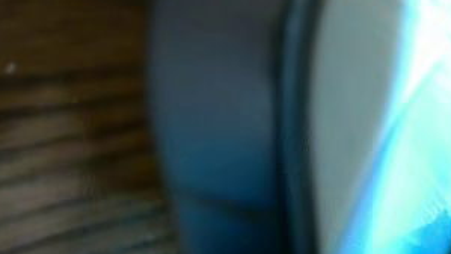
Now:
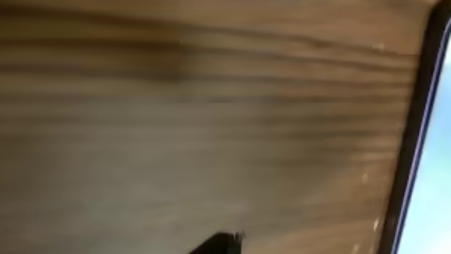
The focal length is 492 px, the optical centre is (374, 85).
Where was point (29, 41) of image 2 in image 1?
out of view
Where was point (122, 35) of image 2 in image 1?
out of view
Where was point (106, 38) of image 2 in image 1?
out of view
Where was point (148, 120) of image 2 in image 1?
out of view
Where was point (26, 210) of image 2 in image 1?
out of view
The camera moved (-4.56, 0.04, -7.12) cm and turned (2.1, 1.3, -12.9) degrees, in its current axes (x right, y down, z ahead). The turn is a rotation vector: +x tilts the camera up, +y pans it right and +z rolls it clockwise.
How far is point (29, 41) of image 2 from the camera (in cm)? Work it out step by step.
Same point in image 1: out of view, so can't triangulate
Depth by eye: about 9.6 cm
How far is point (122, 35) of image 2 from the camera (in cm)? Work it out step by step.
Same point in image 1: out of view, so can't triangulate
Depth by eye: about 10.3 cm
